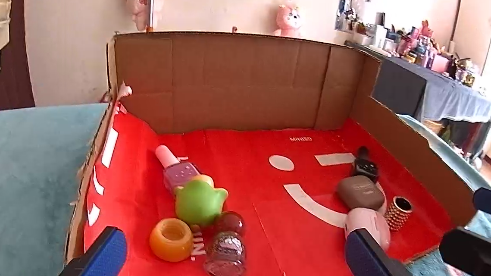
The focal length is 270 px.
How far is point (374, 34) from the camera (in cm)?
130.6
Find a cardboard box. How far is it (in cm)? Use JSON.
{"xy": [245, 81], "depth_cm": 33.1}
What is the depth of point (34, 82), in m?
1.151
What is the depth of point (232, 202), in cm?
25.6
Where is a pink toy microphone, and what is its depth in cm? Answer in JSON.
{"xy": [178, 169], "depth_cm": 25.9}
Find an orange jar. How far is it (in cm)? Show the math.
Position in the image: (170, 239)
Edges: (148, 240), (194, 240)
Apparent size = 194 - 148 = 46 px
Actual size ≈ 3.5 cm
Depth = focal length × actual size / apparent size = 270 × 3.5 / 46 = 20.5 cm
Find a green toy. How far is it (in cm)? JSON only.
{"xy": [198, 201], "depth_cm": 21.4}
